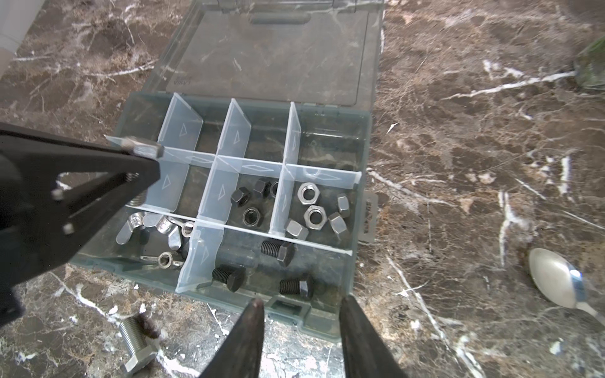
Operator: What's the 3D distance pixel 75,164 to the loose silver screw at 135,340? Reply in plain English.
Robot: The real-world distance between pixel 75,164 and the loose silver screw at 135,340 is approximately 20.1 cm.
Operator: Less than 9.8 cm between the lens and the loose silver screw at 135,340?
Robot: no
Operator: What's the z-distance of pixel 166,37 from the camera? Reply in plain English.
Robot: The image puts pixel 166,37 at a depth of 35.7 cm.
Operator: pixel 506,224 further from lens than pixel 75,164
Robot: yes
